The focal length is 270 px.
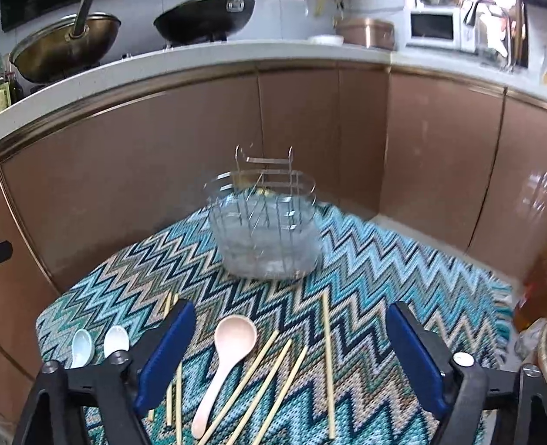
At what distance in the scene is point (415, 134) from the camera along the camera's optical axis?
87.1 centimetres

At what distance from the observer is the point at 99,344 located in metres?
0.29

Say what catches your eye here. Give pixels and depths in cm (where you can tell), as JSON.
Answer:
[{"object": "white counter", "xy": [198, 59], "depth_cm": 43.3}, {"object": "pink spoon", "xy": [222, 365], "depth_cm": 26.0}, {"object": "wire insert", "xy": [268, 234]}, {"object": "oil bottle", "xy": [546, 286]}, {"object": "zigzag-patterned cloth", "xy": [394, 282], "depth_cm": 34.7}]

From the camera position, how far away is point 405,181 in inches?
39.19

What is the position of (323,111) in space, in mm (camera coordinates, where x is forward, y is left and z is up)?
(709, -138, 317)

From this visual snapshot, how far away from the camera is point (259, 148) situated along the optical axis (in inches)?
24.56

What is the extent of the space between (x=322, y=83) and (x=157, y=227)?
1.838 ft

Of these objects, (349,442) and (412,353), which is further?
(349,442)

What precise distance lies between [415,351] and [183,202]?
0.54m

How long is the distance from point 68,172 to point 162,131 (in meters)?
0.19

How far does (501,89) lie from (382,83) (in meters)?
0.44

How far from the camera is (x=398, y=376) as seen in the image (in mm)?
227

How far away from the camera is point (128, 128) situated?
0.41 meters

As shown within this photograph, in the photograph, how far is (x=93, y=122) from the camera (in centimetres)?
36.3

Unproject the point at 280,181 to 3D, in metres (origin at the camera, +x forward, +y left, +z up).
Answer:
(0.711, -0.018, 0.108)

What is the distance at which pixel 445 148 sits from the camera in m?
0.80

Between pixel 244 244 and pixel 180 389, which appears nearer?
pixel 180 389

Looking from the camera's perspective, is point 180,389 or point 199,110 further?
point 199,110
